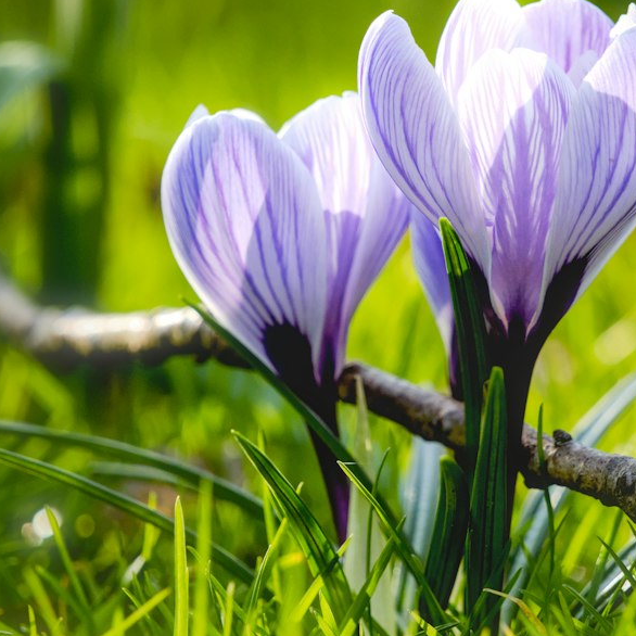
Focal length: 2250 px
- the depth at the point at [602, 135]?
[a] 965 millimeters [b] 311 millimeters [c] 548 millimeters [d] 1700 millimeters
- [b] 311 millimeters
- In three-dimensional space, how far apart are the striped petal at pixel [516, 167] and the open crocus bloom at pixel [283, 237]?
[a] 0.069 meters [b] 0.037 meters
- [b] 0.037 meters
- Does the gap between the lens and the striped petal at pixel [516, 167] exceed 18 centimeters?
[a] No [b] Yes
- [b] Yes
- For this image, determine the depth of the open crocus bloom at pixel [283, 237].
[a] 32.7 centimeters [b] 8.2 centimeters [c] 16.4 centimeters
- [a] 32.7 centimeters
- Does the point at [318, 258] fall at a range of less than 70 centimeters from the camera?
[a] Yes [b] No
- [a] Yes
